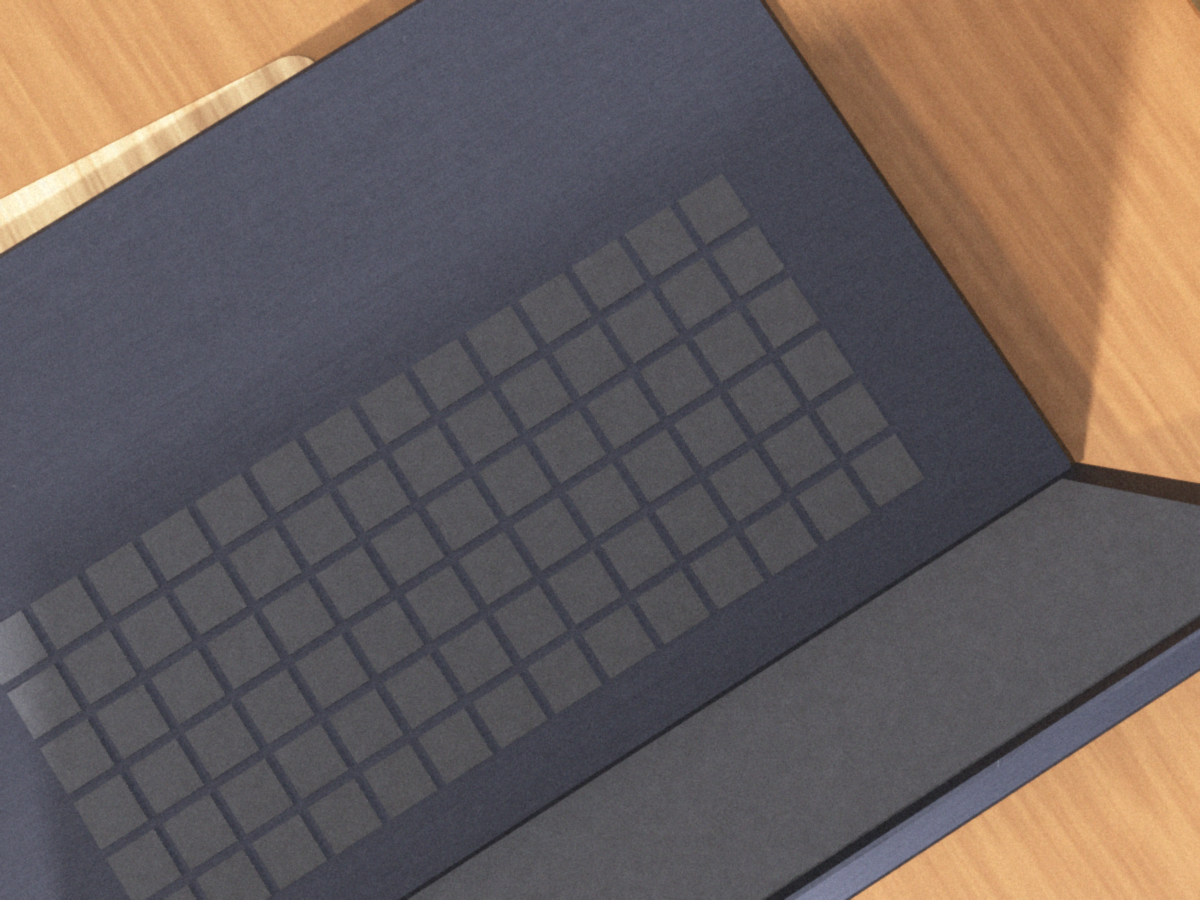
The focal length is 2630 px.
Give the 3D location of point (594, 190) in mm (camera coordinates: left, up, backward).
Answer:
(2, 79, -799)

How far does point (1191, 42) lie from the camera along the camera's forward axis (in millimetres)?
820

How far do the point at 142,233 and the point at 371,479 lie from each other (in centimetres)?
10.3

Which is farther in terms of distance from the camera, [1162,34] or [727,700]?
[1162,34]

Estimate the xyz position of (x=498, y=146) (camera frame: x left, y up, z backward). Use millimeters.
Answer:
(31, 92, -801)

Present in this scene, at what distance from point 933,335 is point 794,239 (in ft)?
0.167

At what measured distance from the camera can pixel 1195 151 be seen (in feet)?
2.672

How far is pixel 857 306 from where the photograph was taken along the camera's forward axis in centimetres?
79.4

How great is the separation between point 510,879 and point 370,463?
0.142 m

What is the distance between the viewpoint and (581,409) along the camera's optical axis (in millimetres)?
789

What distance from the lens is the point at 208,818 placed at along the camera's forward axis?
76.9 cm

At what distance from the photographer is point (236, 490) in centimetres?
78.4

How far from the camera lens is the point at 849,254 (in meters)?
0.796

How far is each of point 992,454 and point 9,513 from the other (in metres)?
0.294

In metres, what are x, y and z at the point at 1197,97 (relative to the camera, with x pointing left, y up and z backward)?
(-0.185, 0.109, -0.817)

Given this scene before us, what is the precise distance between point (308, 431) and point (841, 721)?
0.669ft

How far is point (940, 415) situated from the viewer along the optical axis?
78.9 centimetres

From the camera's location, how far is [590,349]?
2.594 ft

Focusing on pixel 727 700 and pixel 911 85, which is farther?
pixel 911 85

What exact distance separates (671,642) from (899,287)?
0.128 metres
